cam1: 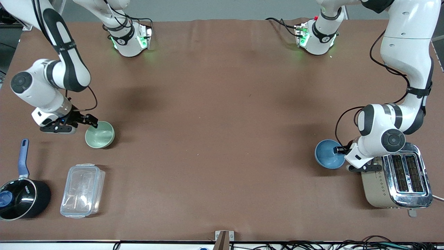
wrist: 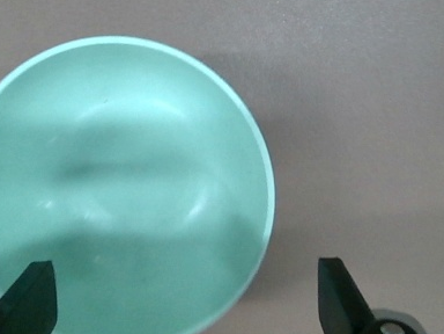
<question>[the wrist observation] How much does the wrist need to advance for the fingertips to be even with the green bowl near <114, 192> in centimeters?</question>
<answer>6.6 cm</answer>
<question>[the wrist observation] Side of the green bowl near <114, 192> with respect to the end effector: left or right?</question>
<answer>left</answer>
